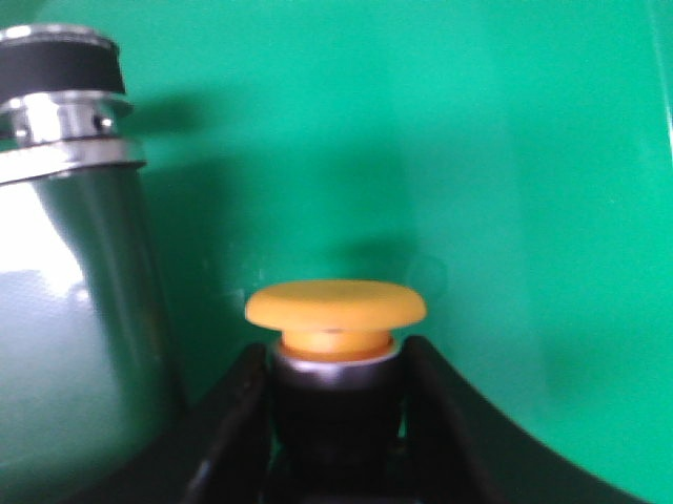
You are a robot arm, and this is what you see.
Which side of the button at pixel (334,305) is the shiny metal cylinder at pixel (62,263) on, right or left?
left
Scanning the image column by column from right to left, which do you reach first, the button at pixel (334,305) or the shiny metal cylinder at pixel (62,263)?
the button
